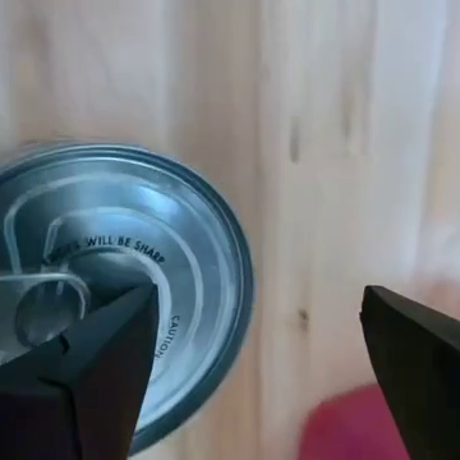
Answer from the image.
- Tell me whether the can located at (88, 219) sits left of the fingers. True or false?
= true
